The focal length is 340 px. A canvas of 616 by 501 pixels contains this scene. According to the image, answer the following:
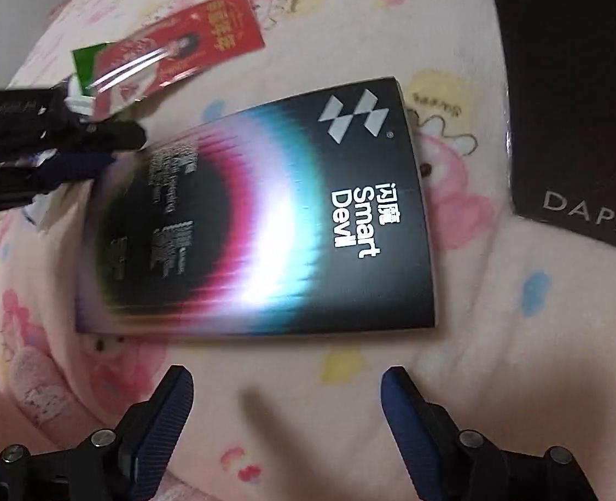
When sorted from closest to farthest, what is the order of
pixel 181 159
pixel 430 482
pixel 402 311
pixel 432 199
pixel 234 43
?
pixel 430 482, pixel 402 311, pixel 432 199, pixel 181 159, pixel 234 43

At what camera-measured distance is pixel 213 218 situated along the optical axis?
0.140m

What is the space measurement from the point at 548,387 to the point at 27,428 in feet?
0.955

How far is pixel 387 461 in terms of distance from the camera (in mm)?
113

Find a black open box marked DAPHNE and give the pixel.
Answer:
[608,99]

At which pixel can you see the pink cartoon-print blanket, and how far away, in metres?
(510, 373), 0.106 metres

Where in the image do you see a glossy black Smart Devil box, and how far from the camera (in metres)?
(269, 231), 0.130 metres

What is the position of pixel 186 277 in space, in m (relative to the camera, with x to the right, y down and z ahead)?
(-0.052, 0.011, 0.139)

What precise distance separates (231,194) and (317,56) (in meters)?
0.101

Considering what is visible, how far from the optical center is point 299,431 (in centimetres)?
12.7

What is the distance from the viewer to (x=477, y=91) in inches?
5.40

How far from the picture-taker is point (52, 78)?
344 millimetres

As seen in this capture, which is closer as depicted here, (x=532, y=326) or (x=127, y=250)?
(x=532, y=326)

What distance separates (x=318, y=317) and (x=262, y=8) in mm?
234

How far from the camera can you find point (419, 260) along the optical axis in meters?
0.110

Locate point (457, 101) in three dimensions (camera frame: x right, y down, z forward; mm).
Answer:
(71, -71, 137)

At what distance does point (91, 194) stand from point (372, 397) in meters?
0.193

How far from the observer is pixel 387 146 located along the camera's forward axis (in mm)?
121

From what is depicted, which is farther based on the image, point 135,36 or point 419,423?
point 135,36

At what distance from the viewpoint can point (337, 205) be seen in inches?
4.85
